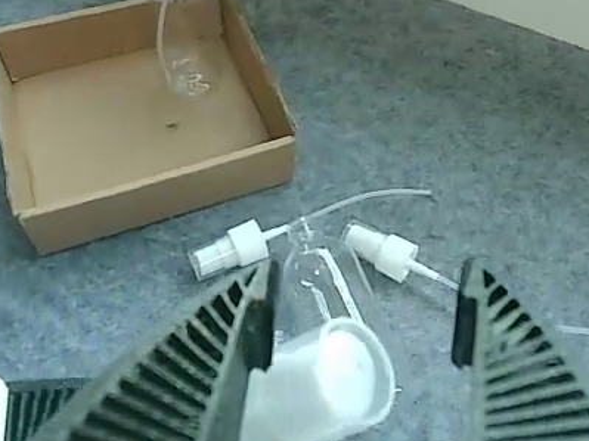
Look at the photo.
Prompt: If you stood in front of the camera facing into its lens, which hand would be on the side of the cardboard box located at (109,154): right or left?
Response: Right.

Prompt: If you swept your gaze across the photo from one side edge to the other, which edge, right or left, should you start from to reach the cardboard box located at (109,154) as late as possible?
Response: Right.

